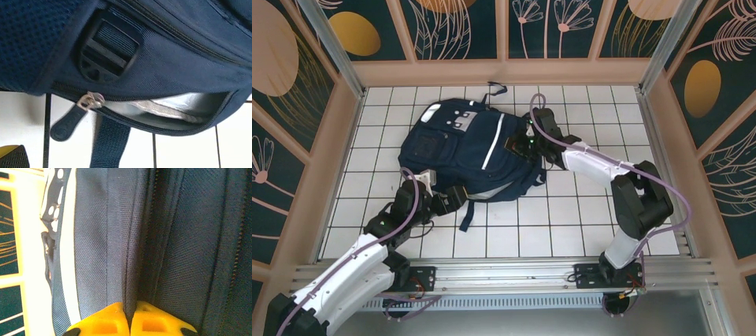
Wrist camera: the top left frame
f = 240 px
* **the dark strap at (108, 161) left-right offset from the gripper axis (cm; count right as positive):** -2.7
* **the black buckle at (108, 48) left-right offset from the gripper axis (cm; positive means right):** -1.5
* **remaining end effector advance to the dark strap at (108, 161) (cm):** 7.0
